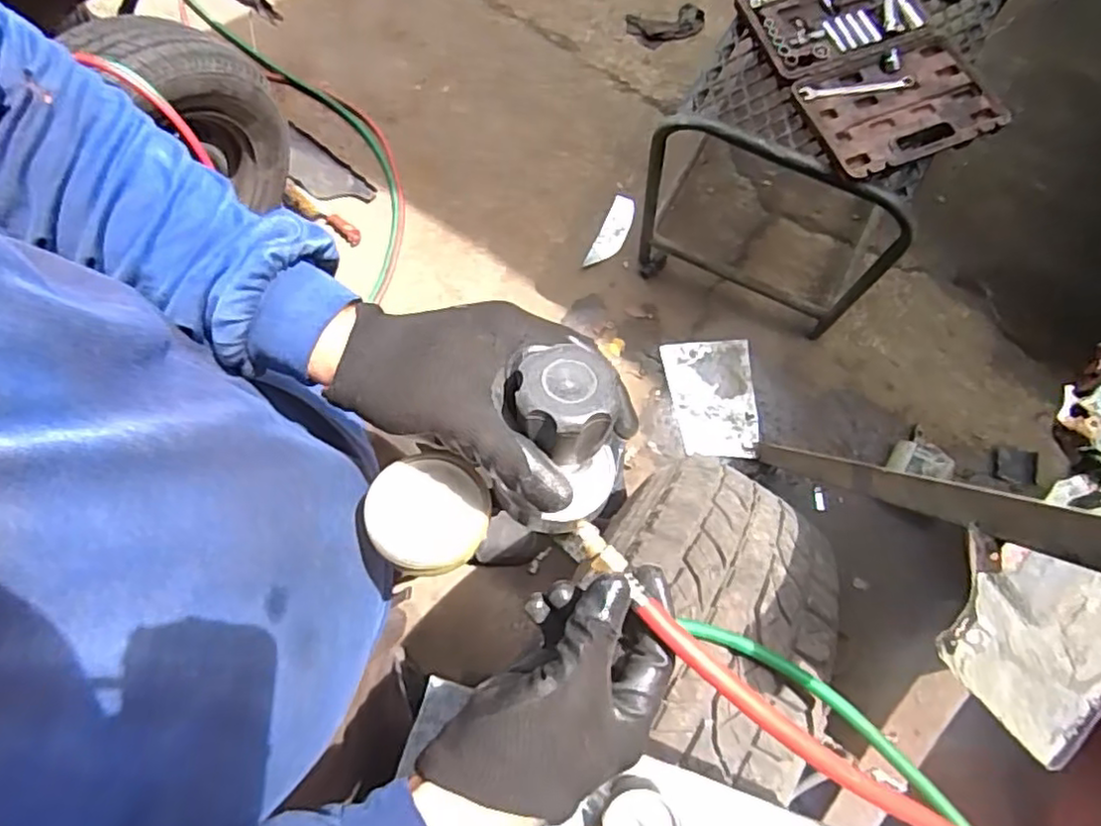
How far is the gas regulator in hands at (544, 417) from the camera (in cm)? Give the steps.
Opposite edges: (399, 575), (621, 379)
Actual span ≈ 16.4 cm
Span in pixels = √((621 − 399)² + (575 − 379)²) = 296 px
Focal length ≈ 670 px
Distance = focal length × actual span / span in pixels = 670 × 16.4 / 296 = 37.1 cm
